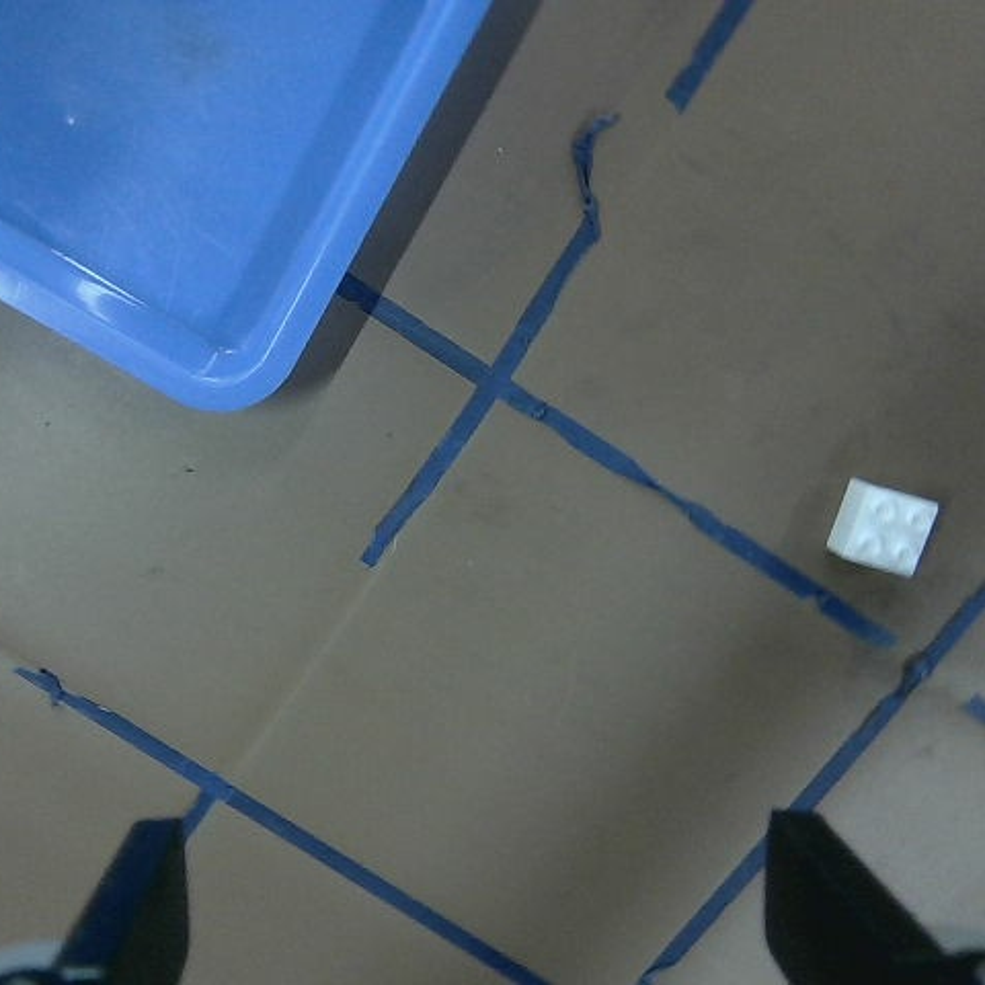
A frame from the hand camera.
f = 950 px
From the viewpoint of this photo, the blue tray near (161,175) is 409 millimetres away.
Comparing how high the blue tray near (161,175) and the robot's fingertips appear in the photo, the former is higher.
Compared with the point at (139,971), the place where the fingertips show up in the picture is higher.
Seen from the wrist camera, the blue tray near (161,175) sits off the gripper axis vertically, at 165 millimetres up.
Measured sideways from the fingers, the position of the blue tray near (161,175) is 115 millimetres to the left.
